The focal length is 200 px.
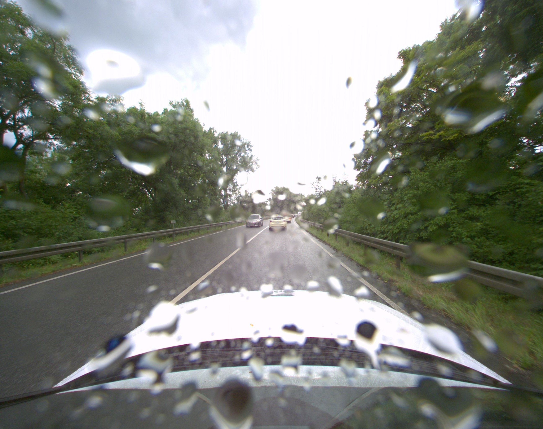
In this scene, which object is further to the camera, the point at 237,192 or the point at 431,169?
the point at 237,192

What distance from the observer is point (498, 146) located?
21.8 ft

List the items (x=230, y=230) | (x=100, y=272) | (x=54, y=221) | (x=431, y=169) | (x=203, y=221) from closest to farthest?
(x=100, y=272)
(x=431, y=169)
(x=54, y=221)
(x=230, y=230)
(x=203, y=221)

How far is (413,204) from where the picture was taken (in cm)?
694

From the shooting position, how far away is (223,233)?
17.3 m

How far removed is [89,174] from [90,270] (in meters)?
11.3

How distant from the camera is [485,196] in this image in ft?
21.4

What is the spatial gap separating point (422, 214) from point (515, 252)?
209cm

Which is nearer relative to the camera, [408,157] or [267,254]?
[267,254]

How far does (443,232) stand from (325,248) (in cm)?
417

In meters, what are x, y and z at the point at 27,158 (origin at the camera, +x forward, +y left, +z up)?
(9.42, 11.49, 2.49)

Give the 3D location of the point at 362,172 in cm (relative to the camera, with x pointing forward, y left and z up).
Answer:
(1243, -536, 244)

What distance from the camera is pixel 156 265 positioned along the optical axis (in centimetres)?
630

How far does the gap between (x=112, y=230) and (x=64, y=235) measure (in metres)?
3.00

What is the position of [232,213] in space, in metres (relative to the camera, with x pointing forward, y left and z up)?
(36.93, 7.74, 0.01)

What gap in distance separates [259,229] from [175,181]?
33.0ft

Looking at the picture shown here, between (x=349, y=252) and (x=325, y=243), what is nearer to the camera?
(x=349, y=252)

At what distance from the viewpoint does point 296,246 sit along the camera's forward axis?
961 centimetres

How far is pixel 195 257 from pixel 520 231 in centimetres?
889

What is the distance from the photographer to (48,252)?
595 centimetres

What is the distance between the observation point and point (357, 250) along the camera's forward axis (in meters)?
8.12

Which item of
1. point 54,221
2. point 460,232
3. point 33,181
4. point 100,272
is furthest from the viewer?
point 33,181

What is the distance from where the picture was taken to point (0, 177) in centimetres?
723
